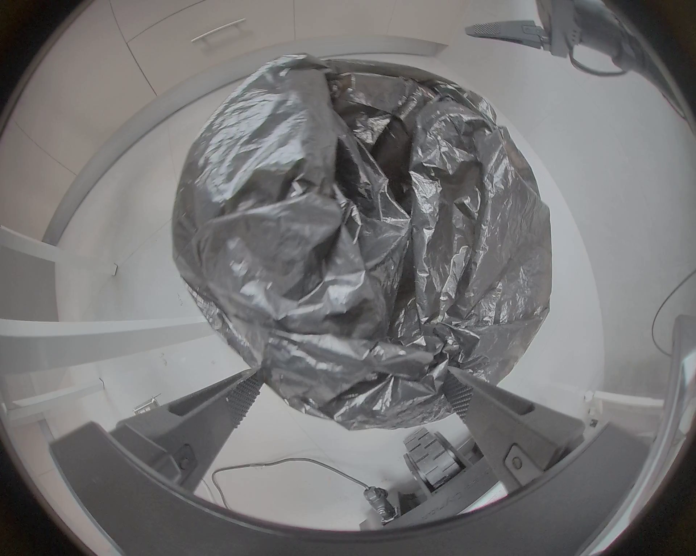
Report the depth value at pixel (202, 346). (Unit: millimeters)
284 mm.
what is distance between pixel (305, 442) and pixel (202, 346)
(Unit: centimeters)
26.3 cm.
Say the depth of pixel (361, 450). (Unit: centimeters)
28.3 cm.
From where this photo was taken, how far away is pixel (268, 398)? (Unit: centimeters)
28.5 cm.
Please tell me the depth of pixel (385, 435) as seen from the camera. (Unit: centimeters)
29.1 cm.
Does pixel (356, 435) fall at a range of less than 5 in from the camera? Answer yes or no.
No.
